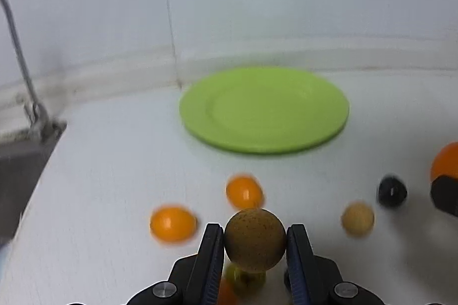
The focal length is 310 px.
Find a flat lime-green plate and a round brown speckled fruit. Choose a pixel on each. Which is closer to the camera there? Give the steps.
Flat lime-green plate: at (263, 109), depth ≈ 40.3 cm
Round brown speckled fruit: at (256, 238), depth ≈ 10.9 cm
Compare the depths: 10.9 < 40.3
Closer to the camera: round brown speckled fruit
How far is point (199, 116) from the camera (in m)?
0.373
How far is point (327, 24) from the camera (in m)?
0.480
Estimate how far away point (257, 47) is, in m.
0.483
